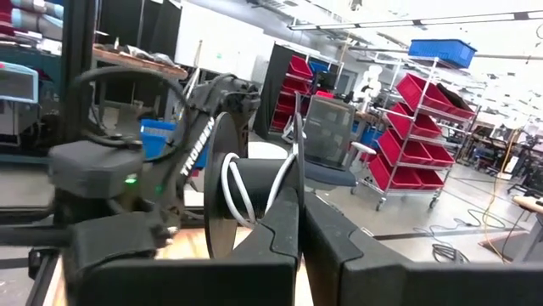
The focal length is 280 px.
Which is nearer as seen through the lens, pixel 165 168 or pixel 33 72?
pixel 165 168

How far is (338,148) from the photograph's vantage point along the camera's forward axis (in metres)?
2.730

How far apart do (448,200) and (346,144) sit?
2.658 meters

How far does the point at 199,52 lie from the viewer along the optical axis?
14.881 feet

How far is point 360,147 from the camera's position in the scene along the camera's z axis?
244.0 centimetres

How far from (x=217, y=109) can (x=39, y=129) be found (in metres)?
2.574

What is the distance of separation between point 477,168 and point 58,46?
6.700 meters

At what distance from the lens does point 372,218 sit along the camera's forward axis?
2949 millimetres

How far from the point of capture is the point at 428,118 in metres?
3.186

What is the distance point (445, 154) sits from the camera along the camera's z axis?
3.513 m

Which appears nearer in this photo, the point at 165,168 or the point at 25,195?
the point at 165,168

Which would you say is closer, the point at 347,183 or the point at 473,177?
the point at 347,183

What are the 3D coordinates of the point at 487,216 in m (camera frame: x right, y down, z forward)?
(3.078, 0.884, 3.901)

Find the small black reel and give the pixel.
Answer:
(222, 195)

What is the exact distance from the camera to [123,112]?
2.920m

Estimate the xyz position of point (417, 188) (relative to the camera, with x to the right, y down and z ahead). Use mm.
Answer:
(1795, 416, 3383)

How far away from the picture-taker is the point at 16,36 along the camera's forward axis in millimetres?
1779

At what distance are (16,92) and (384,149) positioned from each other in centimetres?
339.2
